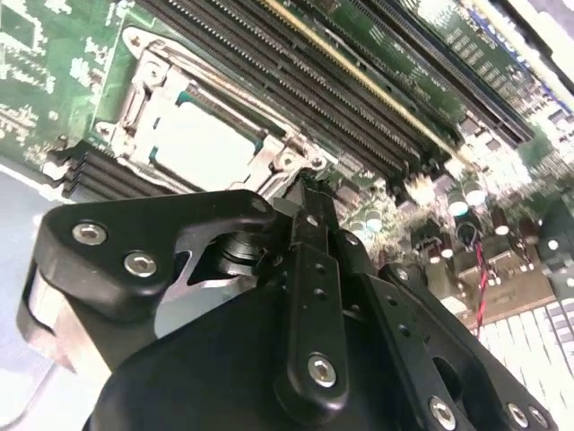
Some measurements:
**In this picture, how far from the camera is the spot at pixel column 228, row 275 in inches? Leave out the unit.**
4.2

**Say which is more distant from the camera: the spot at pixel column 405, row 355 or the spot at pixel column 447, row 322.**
spot at pixel column 447, row 322

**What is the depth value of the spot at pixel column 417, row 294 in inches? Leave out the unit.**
4.2

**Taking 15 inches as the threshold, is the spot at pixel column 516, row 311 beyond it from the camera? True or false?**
false

